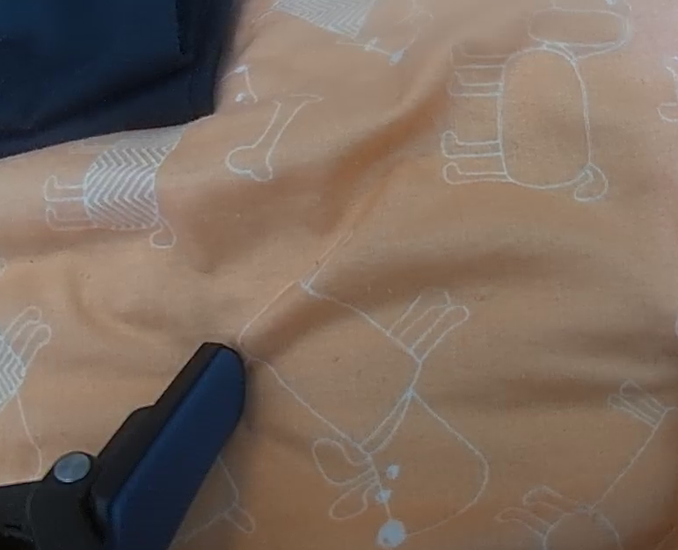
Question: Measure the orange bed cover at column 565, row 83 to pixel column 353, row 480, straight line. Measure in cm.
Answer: It comes to 9.6cm.

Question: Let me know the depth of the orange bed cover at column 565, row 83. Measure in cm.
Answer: It's 11.0cm away.

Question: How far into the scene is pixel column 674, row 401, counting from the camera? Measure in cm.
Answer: 8.6cm from the camera.

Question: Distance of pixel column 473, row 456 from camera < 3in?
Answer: No

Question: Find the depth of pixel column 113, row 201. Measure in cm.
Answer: Around 11.7cm.

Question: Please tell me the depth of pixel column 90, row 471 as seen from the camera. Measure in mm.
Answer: 76mm.

